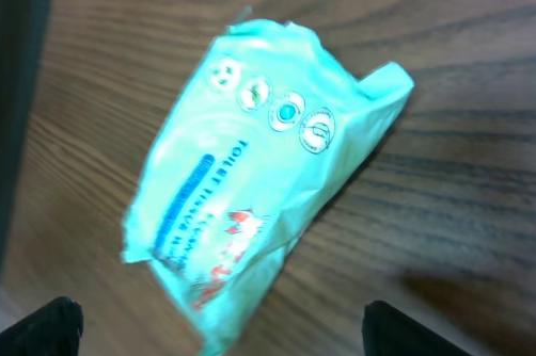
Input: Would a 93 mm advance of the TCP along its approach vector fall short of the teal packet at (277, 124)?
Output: No
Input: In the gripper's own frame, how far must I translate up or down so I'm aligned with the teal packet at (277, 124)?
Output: You'd move 44 mm up.
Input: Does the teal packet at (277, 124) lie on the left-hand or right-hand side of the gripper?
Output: Right, as far as I can tell.
